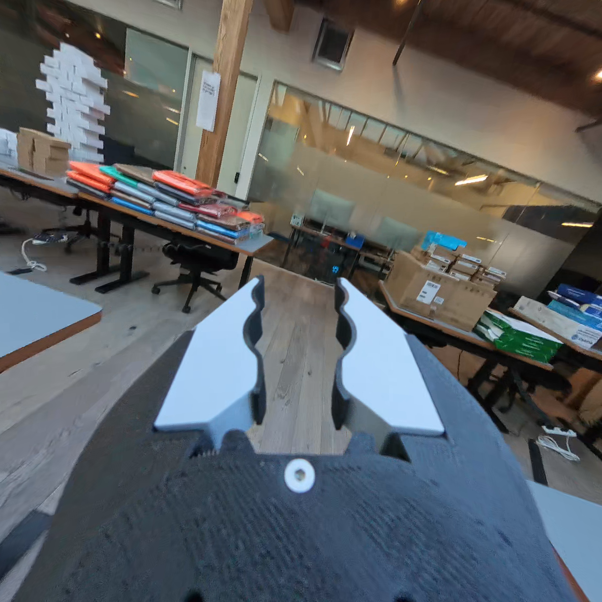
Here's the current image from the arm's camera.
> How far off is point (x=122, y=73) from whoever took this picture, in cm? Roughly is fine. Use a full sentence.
From where the picture was taken, point (x=122, y=73) is about 351 cm away.
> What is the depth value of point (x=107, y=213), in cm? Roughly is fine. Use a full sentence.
In camera coordinates, point (x=107, y=213) has a depth of 171 cm.
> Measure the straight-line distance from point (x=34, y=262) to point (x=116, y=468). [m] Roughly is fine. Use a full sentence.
A straight line from point (x=34, y=262) to point (x=116, y=468) would be 2.92 m long.
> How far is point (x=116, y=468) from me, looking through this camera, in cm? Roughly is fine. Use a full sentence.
Seen from the camera, point (x=116, y=468) lies at a depth of 5 cm.
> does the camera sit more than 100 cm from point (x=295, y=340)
Yes.
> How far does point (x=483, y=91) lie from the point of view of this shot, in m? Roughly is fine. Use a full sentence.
Point (x=483, y=91) appears at a camera distance of 3.12 m.
